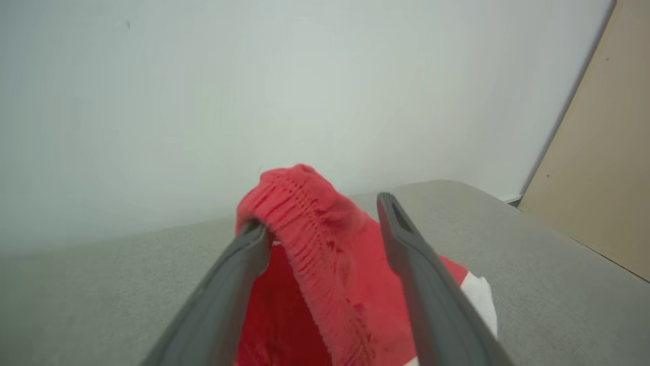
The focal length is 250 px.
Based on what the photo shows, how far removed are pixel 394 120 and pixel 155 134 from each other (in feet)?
1.663

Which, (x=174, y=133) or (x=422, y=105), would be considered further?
(x=422, y=105)

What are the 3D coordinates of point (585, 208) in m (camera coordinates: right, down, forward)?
(0.953, 0.047, 0.892)

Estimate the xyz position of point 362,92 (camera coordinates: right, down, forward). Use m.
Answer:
(0.074, -0.227, 0.543)

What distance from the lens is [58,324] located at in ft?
0.633

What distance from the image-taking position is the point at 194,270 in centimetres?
26.7

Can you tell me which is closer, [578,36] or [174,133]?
[174,133]

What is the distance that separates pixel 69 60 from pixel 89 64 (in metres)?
0.023

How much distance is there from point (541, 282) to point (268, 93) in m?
0.527

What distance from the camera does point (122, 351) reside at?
0.605ft

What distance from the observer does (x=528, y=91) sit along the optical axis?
81.8 cm

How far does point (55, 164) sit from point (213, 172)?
0.227 m

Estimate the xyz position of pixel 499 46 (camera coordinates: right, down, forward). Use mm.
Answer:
(469, -414, 668)

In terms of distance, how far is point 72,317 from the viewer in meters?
0.201

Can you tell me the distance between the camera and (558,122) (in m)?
1.009

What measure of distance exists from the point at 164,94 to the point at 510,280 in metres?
0.579

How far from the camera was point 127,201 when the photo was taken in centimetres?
42.0

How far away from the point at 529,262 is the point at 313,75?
0.489 meters

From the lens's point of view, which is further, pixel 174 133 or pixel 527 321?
pixel 174 133

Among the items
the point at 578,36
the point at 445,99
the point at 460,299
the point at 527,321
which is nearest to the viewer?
the point at 460,299

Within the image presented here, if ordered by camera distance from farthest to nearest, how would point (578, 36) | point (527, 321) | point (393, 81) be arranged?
point (578, 36) > point (393, 81) > point (527, 321)

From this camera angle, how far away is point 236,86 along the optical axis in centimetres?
42.3

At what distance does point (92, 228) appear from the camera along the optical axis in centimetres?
41.1
